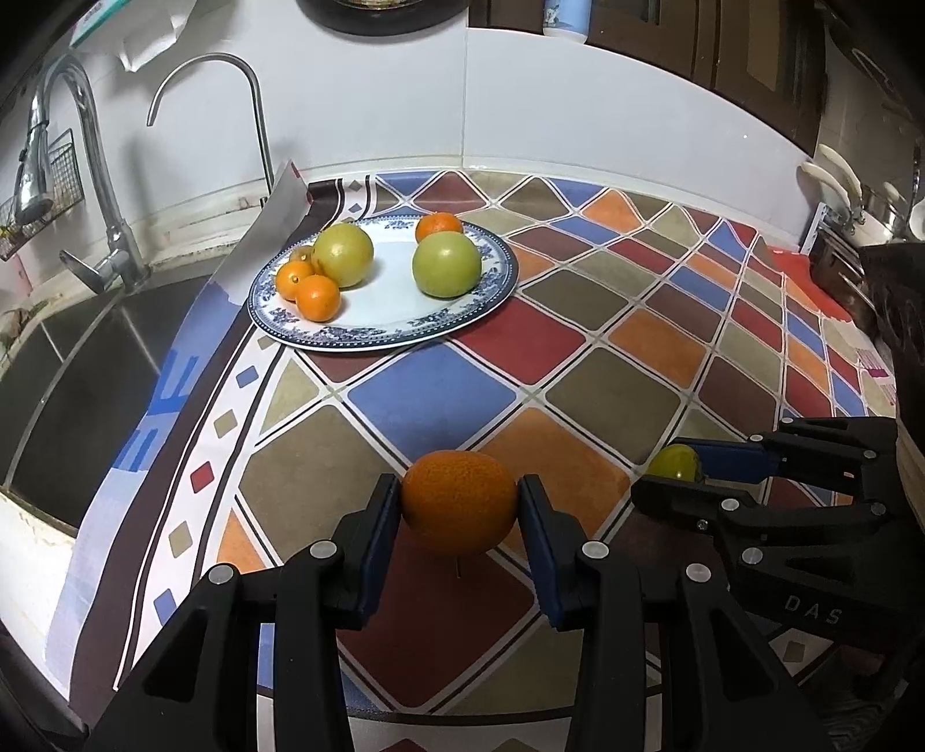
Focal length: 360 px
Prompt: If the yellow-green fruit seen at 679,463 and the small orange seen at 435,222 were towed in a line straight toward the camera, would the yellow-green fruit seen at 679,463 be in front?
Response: yes

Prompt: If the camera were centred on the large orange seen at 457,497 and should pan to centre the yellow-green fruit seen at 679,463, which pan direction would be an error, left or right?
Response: left

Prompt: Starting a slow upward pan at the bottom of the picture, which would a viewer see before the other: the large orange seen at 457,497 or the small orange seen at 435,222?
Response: the large orange

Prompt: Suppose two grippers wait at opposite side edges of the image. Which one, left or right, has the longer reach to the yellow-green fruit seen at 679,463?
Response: left

